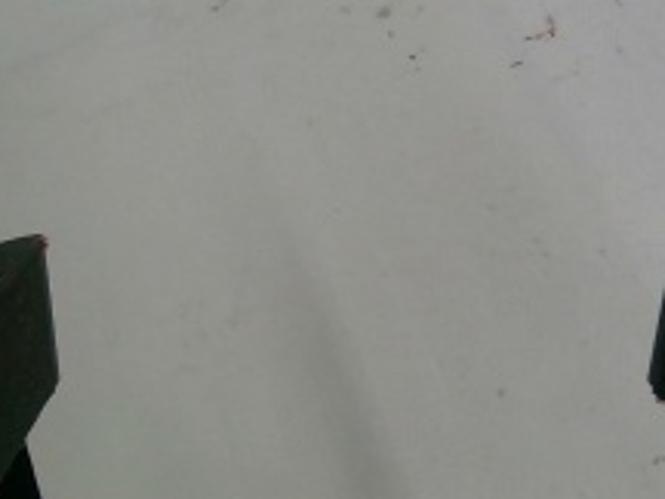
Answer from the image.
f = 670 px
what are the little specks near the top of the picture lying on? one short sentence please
they're on a pale, mostly plain surface.
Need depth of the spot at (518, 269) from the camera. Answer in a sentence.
That's 25.6 cm.
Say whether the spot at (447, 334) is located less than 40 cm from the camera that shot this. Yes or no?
yes
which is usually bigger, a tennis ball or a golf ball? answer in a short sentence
a tennis ball is bigger than a golf ball.
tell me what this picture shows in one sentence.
it's a close view of a plain, light grey surface with a few small specks and marks, with dark gripper fingers poking in at the left and right edges.
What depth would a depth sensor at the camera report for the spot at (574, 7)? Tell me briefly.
Estimated at 27.8 cm.
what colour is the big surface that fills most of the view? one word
grey
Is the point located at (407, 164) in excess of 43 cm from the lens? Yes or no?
no
